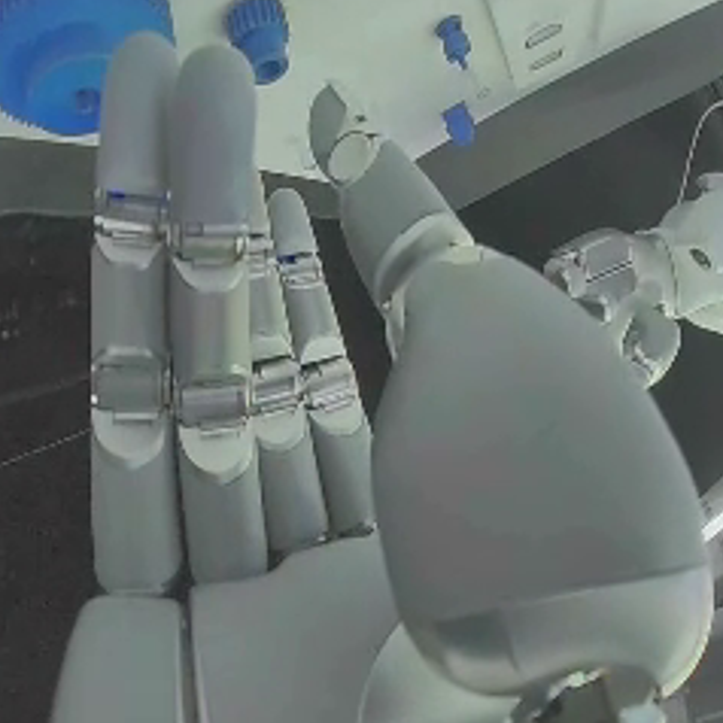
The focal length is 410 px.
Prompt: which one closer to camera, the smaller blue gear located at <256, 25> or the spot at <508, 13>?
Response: Closer: the smaller blue gear located at <256, 25>

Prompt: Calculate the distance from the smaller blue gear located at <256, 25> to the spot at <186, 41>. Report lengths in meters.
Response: About 0.029 m, straight-line.

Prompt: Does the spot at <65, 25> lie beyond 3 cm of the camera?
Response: yes

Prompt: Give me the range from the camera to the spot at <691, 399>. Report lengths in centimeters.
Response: It's 102.7 cm away.

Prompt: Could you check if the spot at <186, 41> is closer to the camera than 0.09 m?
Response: no

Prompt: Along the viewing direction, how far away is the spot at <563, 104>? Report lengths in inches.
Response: 13.9 in.

